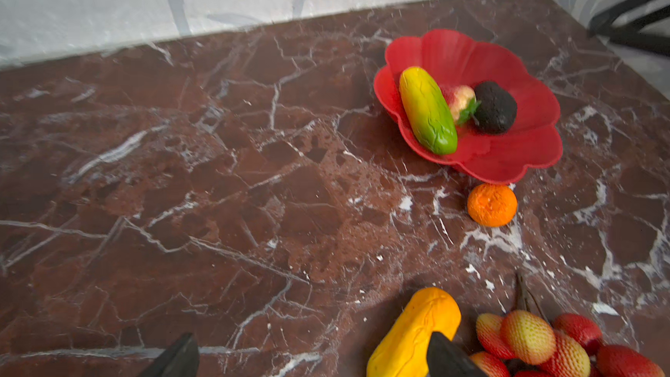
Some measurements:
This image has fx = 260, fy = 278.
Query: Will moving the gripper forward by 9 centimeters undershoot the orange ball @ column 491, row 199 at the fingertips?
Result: Yes
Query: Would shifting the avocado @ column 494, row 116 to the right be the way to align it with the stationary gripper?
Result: No
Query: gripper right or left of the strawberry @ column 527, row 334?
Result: left
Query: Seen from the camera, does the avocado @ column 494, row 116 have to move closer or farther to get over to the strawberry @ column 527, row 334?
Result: closer
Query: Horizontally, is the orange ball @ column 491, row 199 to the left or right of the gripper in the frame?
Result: right
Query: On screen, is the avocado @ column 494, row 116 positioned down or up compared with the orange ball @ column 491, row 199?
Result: up
